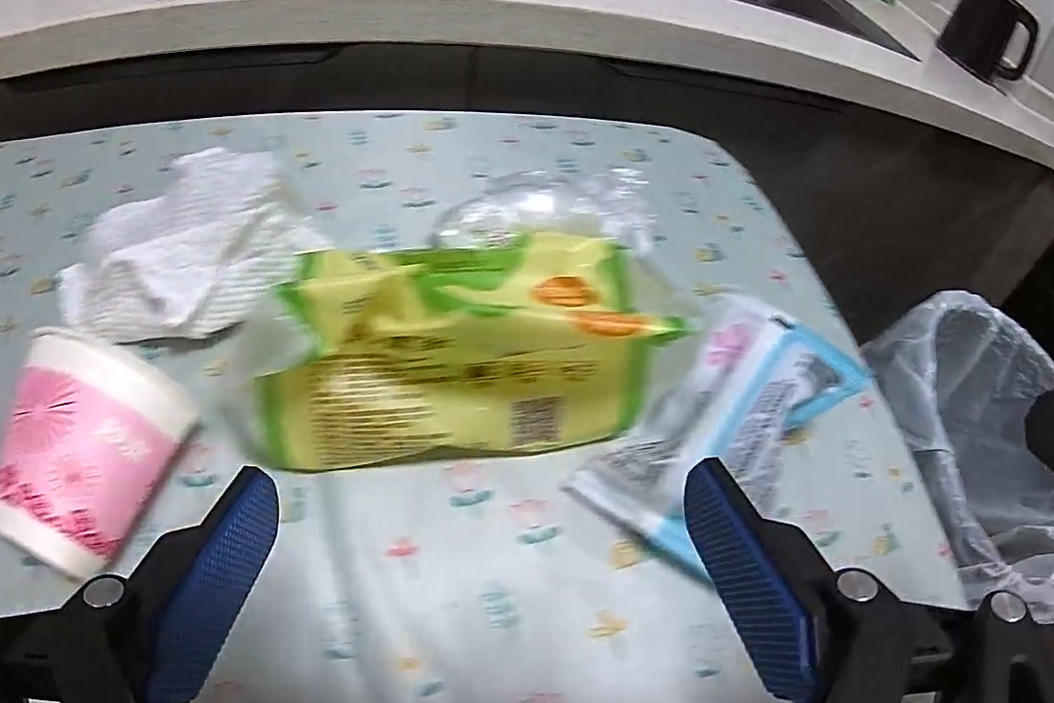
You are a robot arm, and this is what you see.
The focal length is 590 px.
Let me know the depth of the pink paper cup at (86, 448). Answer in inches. approximately 6.8in
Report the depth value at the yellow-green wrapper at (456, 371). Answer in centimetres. approximately 22.5cm
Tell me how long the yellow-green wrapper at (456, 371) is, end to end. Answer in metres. approximately 0.130m
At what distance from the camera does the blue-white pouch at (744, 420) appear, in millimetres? approximately 200mm
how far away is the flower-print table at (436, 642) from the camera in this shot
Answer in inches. approximately 7.4in
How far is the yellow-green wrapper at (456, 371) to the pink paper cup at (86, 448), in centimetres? approximately 14.4cm
